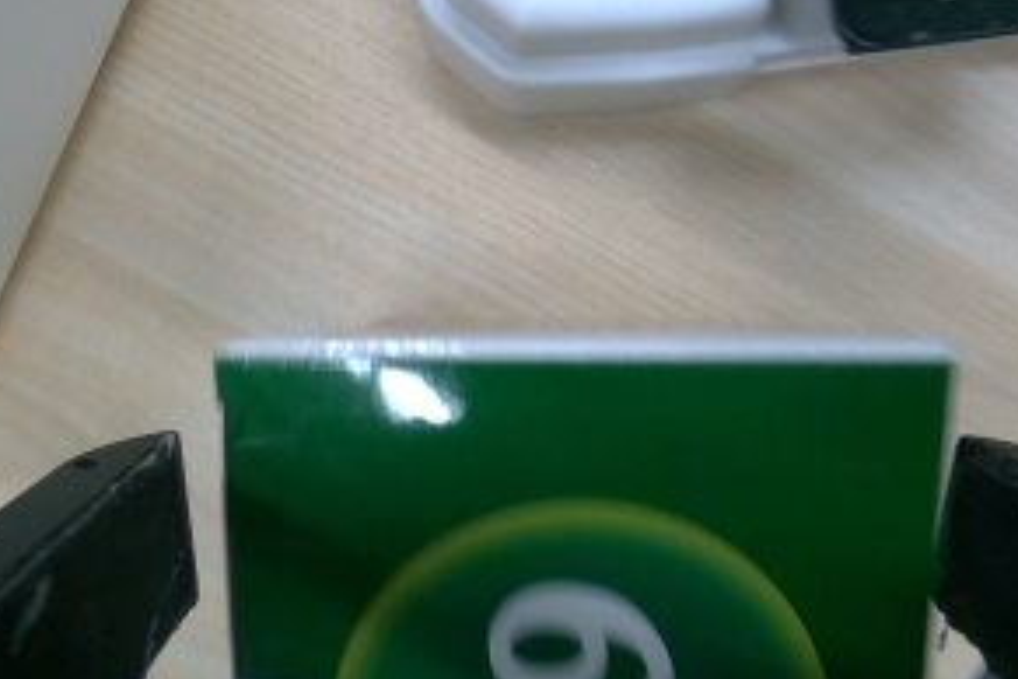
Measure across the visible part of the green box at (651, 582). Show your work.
Actual size: about 7.3 cm
Edge pixels: (232, 582), (928, 582)
Size in pixels = 928 - 232 = 696 px
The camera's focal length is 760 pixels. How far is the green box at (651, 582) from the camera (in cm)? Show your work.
Depth = focal length * actual size / size in pixels = 760 * 7.3 / 696 = 8.0 cm
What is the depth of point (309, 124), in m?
0.149
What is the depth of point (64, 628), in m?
0.066
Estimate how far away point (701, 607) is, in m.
0.079
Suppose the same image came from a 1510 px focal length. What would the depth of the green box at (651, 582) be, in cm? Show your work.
Depth = focal length * actual size / size in pixels = 1510 * 7.3 / 696 = 15.8 cm
